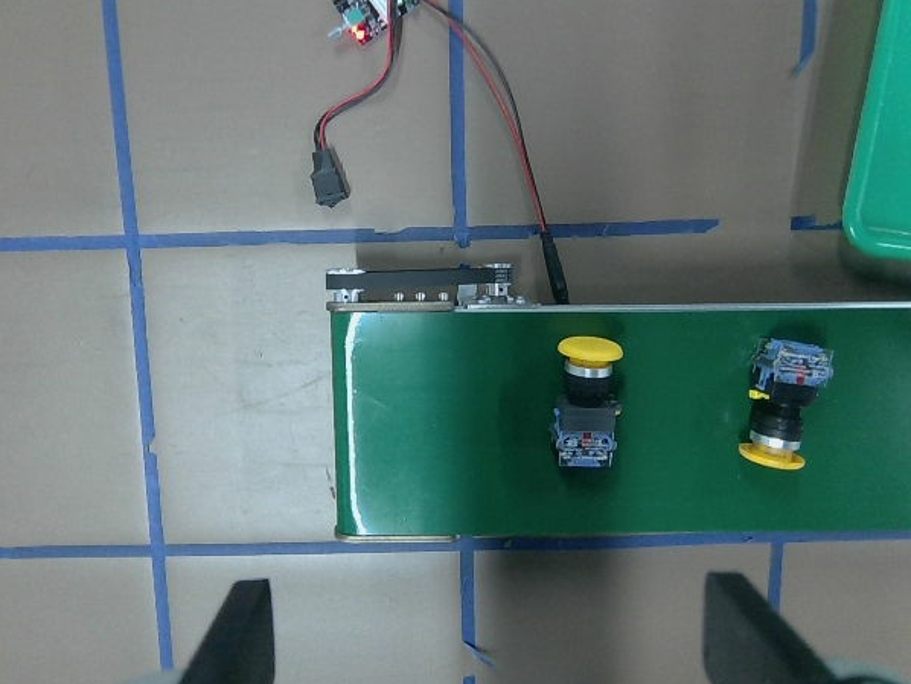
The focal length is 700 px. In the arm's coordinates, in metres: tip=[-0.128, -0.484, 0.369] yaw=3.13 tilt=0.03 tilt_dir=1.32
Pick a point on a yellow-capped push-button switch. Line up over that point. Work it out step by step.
Yellow-capped push-button switch: pixel (587, 351)
Where the gripper would land: (450, 363)
Offset right in the image ~ 0.085 m
Offset up in the image ~ 0.009 m
Image right, in the arm's axes = (cos(yaw), sin(yaw)) = (cos(3.13), sin(3.13)) = (-1.000, 0.012)
Image up, in the arm's axes = (-sin(yaw), cos(yaw)) = (-0.012, -1.000)
Move = offset right * image right + offset up * image up = 0.085 * (-1.000, 0.012) + 0.009 * (-0.012, -1.000) = (-0.085, -0.008) m
New position = tip + move = (-0.128, -0.484) + (-0.085, -0.008) = (-0.213, -0.492) m
Length of the move = sqrt((-0.085)**2 + (-0.008)**2) = 0.085 m
Lined up before moving (within 0.02 m)? 0.085 >= 0.02, so no
